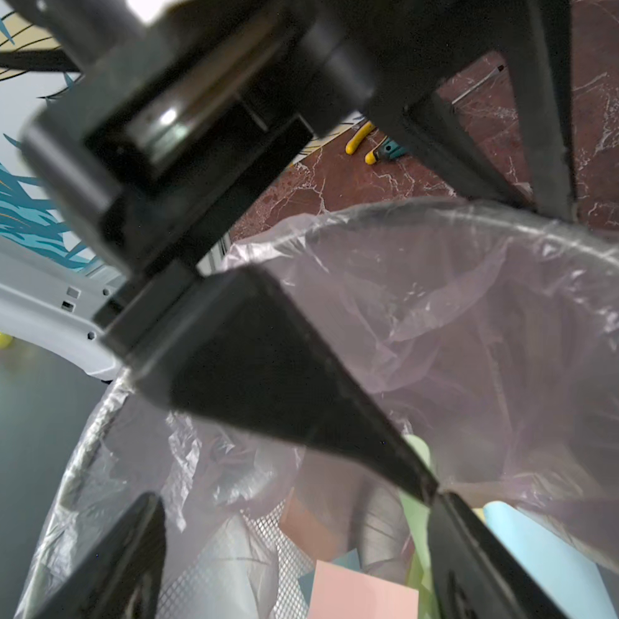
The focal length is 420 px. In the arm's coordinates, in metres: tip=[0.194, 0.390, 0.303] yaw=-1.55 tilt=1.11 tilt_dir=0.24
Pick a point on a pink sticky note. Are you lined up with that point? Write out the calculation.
Pink sticky note: at (360, 608)
Where the gripper would land if lowered vertically: (449, 560)
Gap right in the picture ≈ -0.031 m
Gap up in the picture ≈ -0.023 m
Picture right, in the arm's axes = (cos(yaw), sin(yaw)) = (cos(-1.55), sin(-1.55)) = (0.021, -1.000)
Picture up, in the arm's axes = (-sin(yaw), cos(yaw)) = (1.000, 0.021)
Move = gap right × picture right + gap up × picture up = -0.031 × (0.021, -1.000) + (-0.023) × (1.000, 0.021) = (-0.024, 0.031) m
New position = tip + move = (0.194, 0.390) + (-0.024, 0.031) = (0.170, 0.421) m
Length of the move = √((-0.024)² + 0.031²) = 0.039 m
Lined up (within 0.02 m)? 0.039 ≥ 0.02, so no
